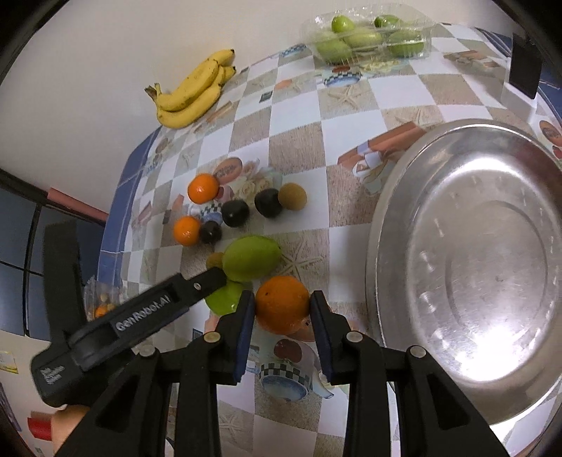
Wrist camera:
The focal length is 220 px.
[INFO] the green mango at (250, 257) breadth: 37 mm
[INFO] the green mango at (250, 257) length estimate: 53 mm
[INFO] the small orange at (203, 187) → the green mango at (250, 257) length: 121 mm
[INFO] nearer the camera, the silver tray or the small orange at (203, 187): The silver tray
